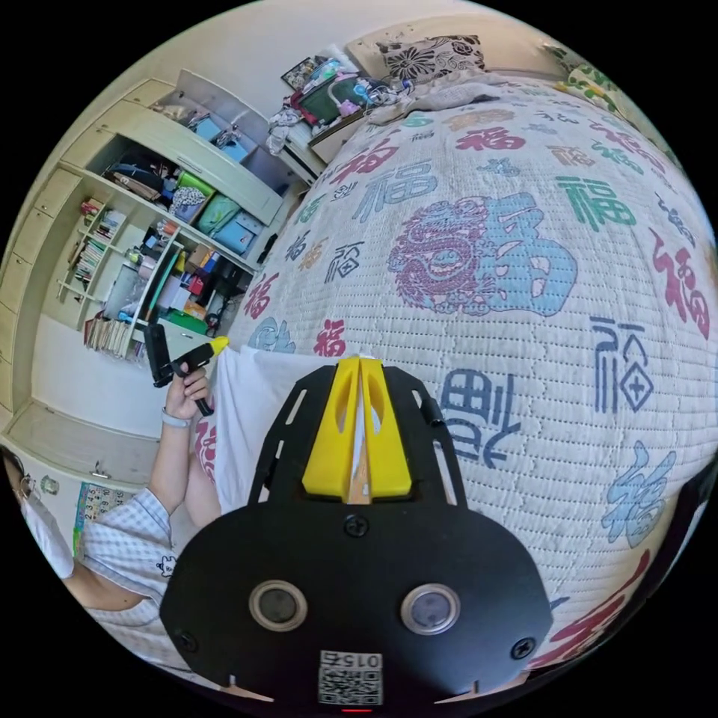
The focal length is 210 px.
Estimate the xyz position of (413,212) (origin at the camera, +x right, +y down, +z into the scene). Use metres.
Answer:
(0.065, -0.185, 0.213)

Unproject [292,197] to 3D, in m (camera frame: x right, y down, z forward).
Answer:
(-0.692, -1.709, 1.694)

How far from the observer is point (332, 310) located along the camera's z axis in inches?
9.28

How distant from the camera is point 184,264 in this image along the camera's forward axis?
4.569 ft

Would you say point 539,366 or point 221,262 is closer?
point 539,366

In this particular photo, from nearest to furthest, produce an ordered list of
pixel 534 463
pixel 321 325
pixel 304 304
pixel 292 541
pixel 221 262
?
1. pixel 292 541
2. pixel 534 463
3. pixel 321 325
4. pixel 304 304
5. pixel 221 262

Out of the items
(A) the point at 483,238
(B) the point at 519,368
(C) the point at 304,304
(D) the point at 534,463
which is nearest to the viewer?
(D) the point at 534,463

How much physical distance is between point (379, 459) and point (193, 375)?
0.400m

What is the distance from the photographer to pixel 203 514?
1.074 feet

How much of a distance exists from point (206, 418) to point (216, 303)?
2.046 m

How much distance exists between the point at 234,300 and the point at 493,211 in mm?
2135

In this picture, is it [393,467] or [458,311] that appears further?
[458,311]

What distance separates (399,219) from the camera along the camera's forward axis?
22.3 cm

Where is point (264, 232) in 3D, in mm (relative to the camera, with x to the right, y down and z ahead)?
(-910, -1248, 1648)

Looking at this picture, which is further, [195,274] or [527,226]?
[195,274]

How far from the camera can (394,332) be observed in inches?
7.39

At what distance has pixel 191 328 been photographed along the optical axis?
1465mm

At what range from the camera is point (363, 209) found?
0.902 ft

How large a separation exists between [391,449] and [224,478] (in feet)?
1.152

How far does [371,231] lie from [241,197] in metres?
2.004

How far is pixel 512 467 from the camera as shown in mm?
107

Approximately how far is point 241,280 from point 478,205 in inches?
74.72

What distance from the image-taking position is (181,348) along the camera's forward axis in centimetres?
133.5
